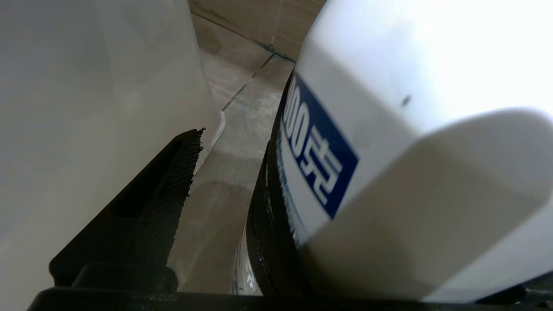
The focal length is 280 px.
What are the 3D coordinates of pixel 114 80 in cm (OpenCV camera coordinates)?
(-9.0, -4.0, 15.2)

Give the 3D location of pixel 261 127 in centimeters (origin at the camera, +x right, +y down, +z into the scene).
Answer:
(-2.1, -3.3, 34.3)

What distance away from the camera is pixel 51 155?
132mm

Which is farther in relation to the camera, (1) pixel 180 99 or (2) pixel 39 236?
(1) pixel 180 99

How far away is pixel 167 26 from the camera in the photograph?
6.91 inches

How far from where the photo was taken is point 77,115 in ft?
0.453

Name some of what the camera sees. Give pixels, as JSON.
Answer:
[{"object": "blue label", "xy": [327, 151]}]

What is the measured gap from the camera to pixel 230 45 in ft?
1.394

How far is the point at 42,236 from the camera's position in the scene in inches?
5.66

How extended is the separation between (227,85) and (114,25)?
238 millimetres

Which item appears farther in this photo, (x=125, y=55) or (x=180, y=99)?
(x=180, y=99)

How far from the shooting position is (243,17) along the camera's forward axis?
0.415 metres

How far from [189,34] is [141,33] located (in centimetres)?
4.8

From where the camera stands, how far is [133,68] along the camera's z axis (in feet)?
0.529

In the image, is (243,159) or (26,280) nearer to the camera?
(26,280)

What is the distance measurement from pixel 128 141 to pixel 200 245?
11.3cm

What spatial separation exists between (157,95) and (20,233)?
107 millimetres

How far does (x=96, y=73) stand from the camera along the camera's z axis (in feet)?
0.455
